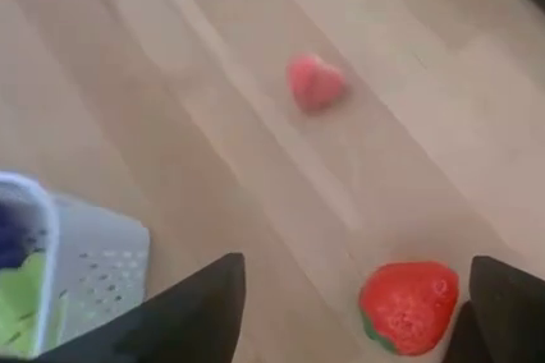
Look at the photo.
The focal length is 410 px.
[request] Estimate the red toy strawberry seen at (408, 297)'s real width, not how big it looks in the image. Round it. Don't use digits.
[reply] four centimetres
[request] What depth does the camera see the red toy strawberry seen at (408, 297) at? Round it. Don't use digits.
[reply] nineteen centimetres
